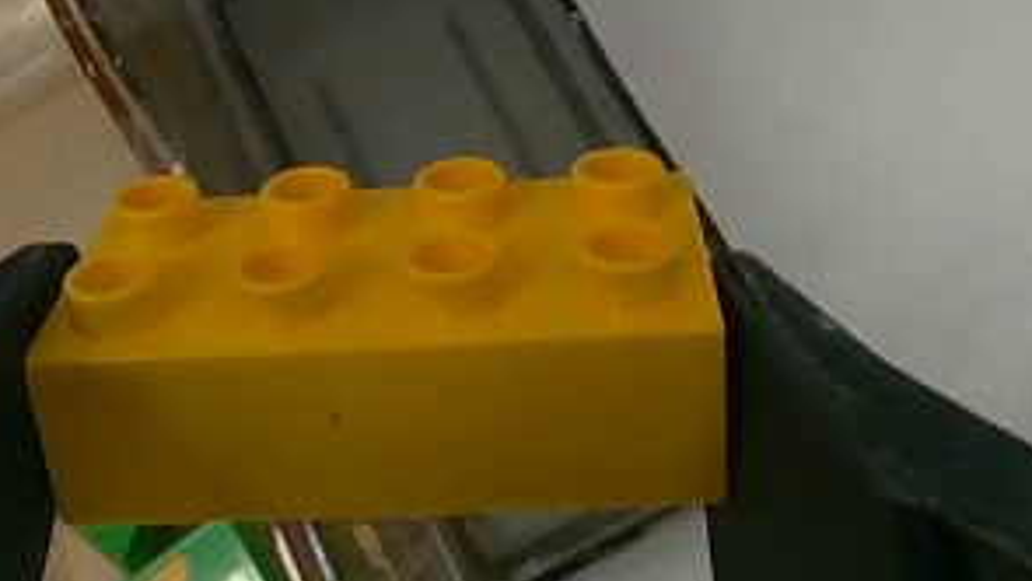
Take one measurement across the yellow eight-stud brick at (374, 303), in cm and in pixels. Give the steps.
Physical size ≈ 3.2 cm
Opposite edges: (370, 189), (382, 514)
Apparent size = √((382 - 370)² + (514 - 189)²) = 325 px
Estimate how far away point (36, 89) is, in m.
0.310
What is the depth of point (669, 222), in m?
0.132
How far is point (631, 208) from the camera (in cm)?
13.2
